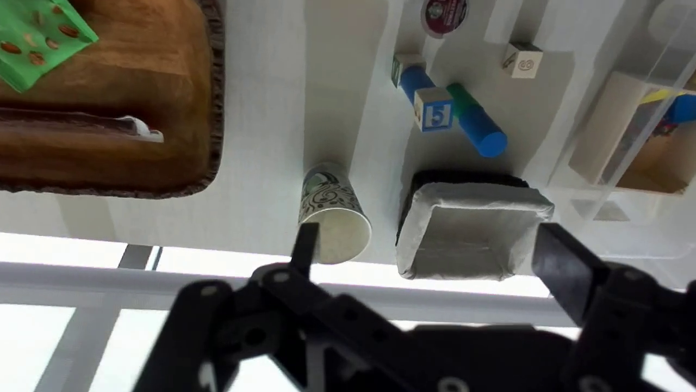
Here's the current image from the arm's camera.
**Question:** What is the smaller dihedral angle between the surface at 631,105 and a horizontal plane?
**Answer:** Approx. 78 deg

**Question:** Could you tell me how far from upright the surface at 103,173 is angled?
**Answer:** Approx. 38 deg

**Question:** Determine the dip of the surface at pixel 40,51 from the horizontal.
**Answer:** Approx. 4 deg

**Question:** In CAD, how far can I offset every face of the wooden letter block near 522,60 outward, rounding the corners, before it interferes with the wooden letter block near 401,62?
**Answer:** Approx. 10.1 cm

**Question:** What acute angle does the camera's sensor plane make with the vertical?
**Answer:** Approx. 52 deg

